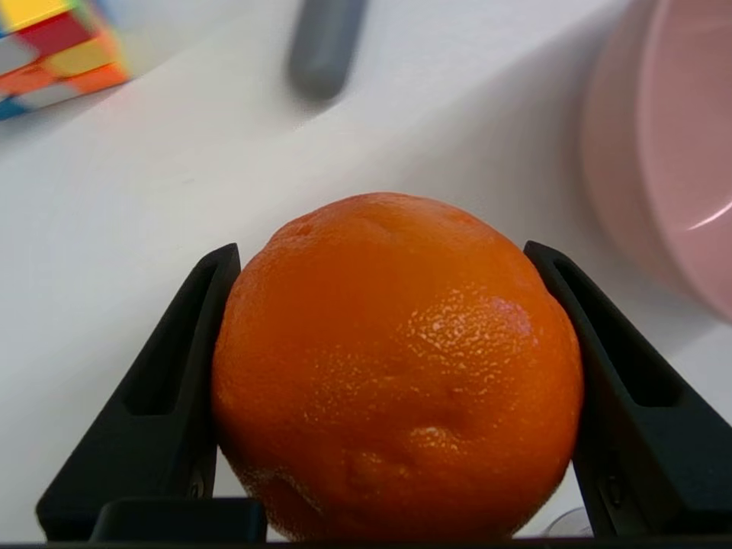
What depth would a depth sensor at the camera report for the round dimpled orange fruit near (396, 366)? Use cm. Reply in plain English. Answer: In camera coordinates, the round dimpled orange fruit near (396, 366) has a depth of 6.9 centimetres.
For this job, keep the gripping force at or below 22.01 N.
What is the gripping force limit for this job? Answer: The gripping force limit is 22.01 N.
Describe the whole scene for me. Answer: An orange citrus fruit sits between two black gripper fingers above a white surface. Behind it are part of a multicoloured puzzle cube, the rounded end of a grey object, and a pink bowl-like container on the right. The background is blurry.
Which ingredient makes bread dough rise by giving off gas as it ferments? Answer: Yeast
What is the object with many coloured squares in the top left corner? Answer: It looks like a colourful puzzle cube, partly out of view.
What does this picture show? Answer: It shows a close-up of an orange citrus fruit between black gripper fingers, with a few blurry objects on a white surface behind it.
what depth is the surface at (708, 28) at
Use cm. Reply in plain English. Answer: The surface at (708, 28) is at a depth of 19.4 centimetres.
